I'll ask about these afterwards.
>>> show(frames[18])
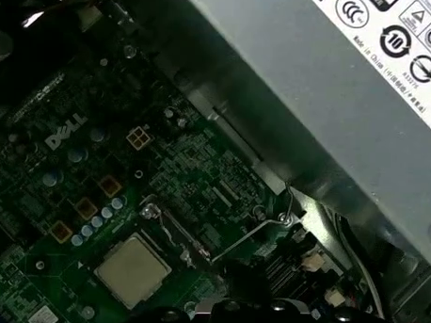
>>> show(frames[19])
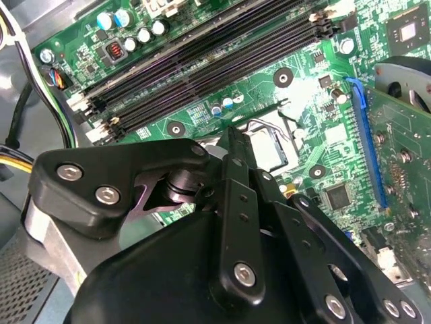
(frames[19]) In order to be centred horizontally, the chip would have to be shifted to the left.
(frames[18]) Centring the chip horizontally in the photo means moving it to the right.
